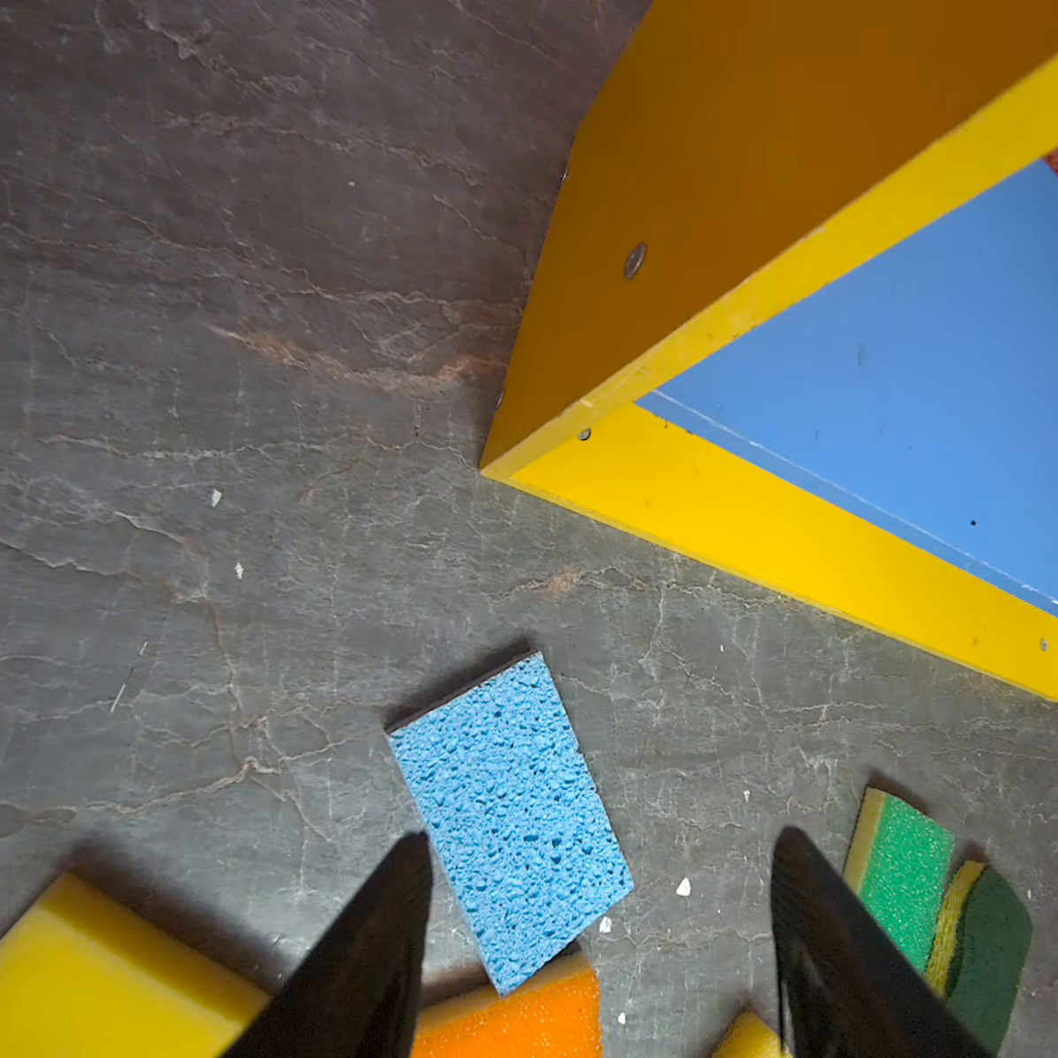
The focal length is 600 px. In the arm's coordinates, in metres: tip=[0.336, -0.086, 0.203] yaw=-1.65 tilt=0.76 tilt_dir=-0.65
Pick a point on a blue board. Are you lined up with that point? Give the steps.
Blue board: at (998, 394)
Where the gripper would land if it went straight down: (394, 712)
Gap right in the picture ≈ 0.217 m
Gap up in the picture ≈ 0.125 m
Picture right, in the arm's axes = (cos(yaw), sin(yaw)) = (cos(-1.65), sin(-1.65)) = (-0.079, -0.997)
Picture up, in the arm's axes = (-sin(yaw), cos(yaw)) = (0.997, -0.079)
Move = gap right × picture right + gap up × picture up = 0.217 × (-0.079, -0.997) + 0.125 × (0.997, -0.079) = (0.107, -0.226) m
New position = tip + move = (0.336, -0.086) + (0.107, -0.226) = (0.443, -0.312) m
Length of the move = √(0.107² + (-0.226)²) = 0.250 m
Lined up (within 0.02 m)? 0.250 ≥ 0.02, so no
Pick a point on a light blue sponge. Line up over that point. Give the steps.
Light blue sponge: at (493, 762)
Where the gripper would land if it went straight down: (394, 712)
Gap right in the picture ≈ 0.042 m
Gap up in the picture ≈ -0.022 m
Picture right, in the arm's axes = (cos(yaw), sin(yaw)) = (cos(-1.65), sin(-1.65)) = (-0.079, -0.997)
Picture up, in the arm's axes = (-sin(yaw), cos(yaw)) = (0.997, -0.079)
Move = gap right × picture right + gap up × picture up = 0.042 × (-0.079, -0.997) + (-0.022) × (0.997, -0.079) = (-0.025, -0.040) m
New position = tip + move = (0.336, -0.086) + (-0.025, -0.040) = (0.311, -0.126) m
Length of the move = √((-0.025)² + (-0.040)²) = 0.047 m
Lined up to begin with (within 0.02 m)? 0.047 ≥ 0.02, so no
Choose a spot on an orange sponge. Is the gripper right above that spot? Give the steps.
Orange sponge: at (546, 1023)
Where the gripper would land if it went straight down: (394, 712)
Gap right in the picture ≈ 0.067 m
Gap up in the picture ≈ -0.127 m
Picture right, in the arm's axes = (cos(yaw), sin(yaw)) = (cos(-1.65), sin(-1.65)) = (-0.079, -0.997)
Picture up, in the arm's axes = (-sin(yaw), cos(yaw)) = (0.997, -0.079)
Move = gap right × picture right + gap up × picture up = 0.067 × (-0.079, -0.997) + (-0.127) × (0.997, -0.079) = (-0.132, -0.057) m
New position = tip + move = (0.336, -0.086) + (-0.132, -0.057) = (0.204, -0.143) m
Length of the move = √((-0.132)² + (-0.057)²) = 0.144 m
Lined up (within 0.02 m)? 0.144 ≥ 0.02, so no
